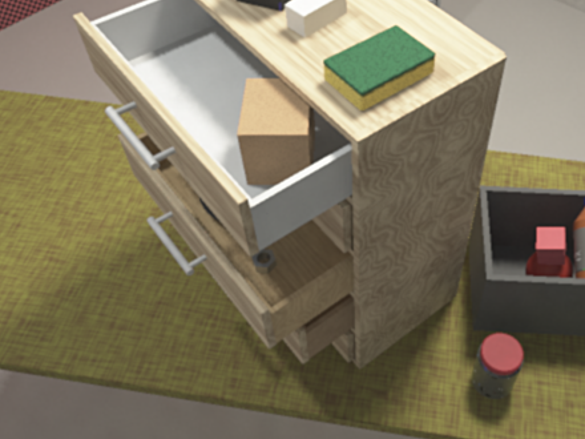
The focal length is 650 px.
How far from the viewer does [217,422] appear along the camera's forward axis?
209.5 centimetres

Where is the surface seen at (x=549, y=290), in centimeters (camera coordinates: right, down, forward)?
(42.0, 11.7, 103.0)

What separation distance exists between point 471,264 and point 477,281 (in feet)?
0.333

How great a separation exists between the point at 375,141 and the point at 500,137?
7.196ft

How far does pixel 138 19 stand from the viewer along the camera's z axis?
943mm

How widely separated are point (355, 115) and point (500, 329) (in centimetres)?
60.9

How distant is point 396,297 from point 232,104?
39.7 centimetres

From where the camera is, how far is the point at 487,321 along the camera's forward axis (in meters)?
1.129

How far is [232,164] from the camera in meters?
0.837

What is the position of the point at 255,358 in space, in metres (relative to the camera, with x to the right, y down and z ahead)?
(-0.061, 0.242, 1.170)

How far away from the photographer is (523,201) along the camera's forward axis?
1149 mm

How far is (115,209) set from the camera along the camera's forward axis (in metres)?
1.408

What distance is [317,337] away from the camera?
0.994 metres

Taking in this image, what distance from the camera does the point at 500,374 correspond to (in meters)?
1.005

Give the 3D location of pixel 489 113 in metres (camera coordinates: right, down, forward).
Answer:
(0.260, -0.139, 0.831)

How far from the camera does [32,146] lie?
154.1 centimetres
